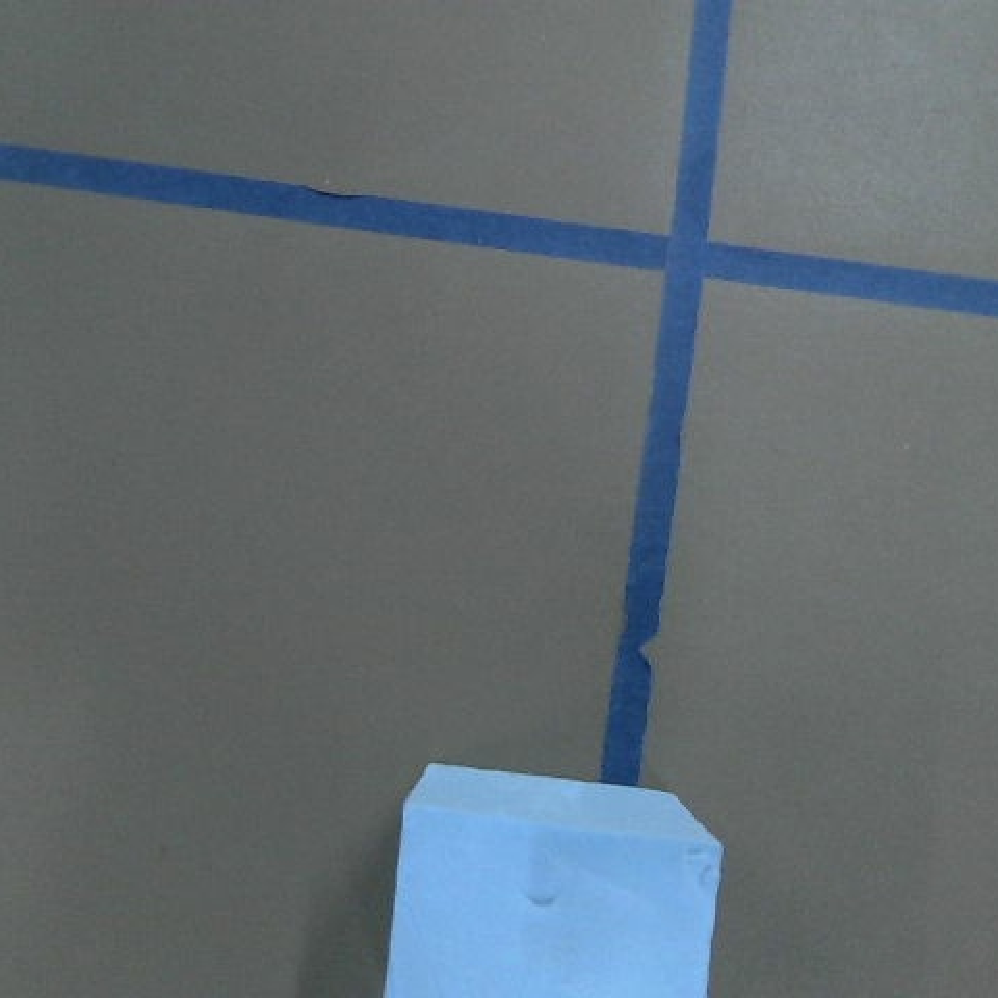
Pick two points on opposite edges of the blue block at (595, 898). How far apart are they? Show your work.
True span: about 5.7 cm
Endpoints: (399, 879), (713, 911)
Apparent span = sqrt((713 - 399)^2 + (911 - 879)^2) = 316 px
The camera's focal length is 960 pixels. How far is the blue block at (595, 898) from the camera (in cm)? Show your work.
Depth = focal length * true span / apparent span = 960 * 5.7 / 316 = 17.3 cm
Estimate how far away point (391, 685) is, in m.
0.240
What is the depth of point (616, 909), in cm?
17.3
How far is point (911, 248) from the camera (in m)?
0.253
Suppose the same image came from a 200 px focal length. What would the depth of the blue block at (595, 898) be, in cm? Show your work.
Depth = focal length * true span / apparent span = 200 * 5.7 / 316 = 3.6 cm
